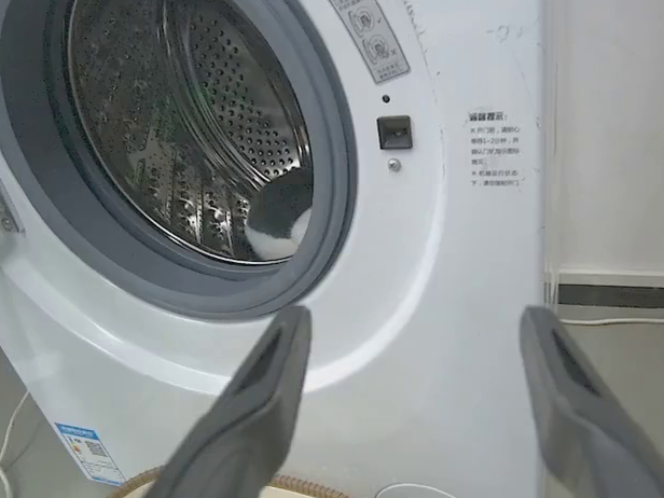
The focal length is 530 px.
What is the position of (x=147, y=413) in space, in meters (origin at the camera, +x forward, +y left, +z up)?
(0.610, 0.208, -0.186)

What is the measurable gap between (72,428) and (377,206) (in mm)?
542

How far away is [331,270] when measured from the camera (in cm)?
43.9

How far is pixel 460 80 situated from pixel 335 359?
10.64 inches

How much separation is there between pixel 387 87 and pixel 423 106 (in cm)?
2.6

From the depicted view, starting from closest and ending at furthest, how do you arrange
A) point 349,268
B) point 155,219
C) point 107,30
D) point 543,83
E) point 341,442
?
1. point 543,83
2. point 349,268
3. point 341,442
4. point 107,30
5. point 155,219

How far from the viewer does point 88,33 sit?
551 mm

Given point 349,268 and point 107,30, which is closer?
point 349,268

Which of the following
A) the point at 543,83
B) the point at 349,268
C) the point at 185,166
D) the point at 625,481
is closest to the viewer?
the point at 625,481

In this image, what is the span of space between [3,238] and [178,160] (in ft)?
0.682

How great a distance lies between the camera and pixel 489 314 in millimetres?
369

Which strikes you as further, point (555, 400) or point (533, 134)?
point (533, 134)

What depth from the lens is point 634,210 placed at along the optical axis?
80.7 centimetres

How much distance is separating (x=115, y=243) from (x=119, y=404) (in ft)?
0.642

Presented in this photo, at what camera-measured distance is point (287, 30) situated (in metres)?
0.354

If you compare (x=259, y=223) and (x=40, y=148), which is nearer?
(x=40, y=148)

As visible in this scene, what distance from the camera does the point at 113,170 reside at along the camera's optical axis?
60.6 cm

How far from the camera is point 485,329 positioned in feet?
1.235

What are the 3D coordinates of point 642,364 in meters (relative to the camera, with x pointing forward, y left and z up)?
(0.756, -0.483, -0.179)

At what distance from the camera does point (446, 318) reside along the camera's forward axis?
385 mm

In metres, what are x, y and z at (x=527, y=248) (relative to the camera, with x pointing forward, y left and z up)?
(0.335, -0.128, 0.001)

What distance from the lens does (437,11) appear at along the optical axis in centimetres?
29.6

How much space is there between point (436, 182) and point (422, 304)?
9.2cm
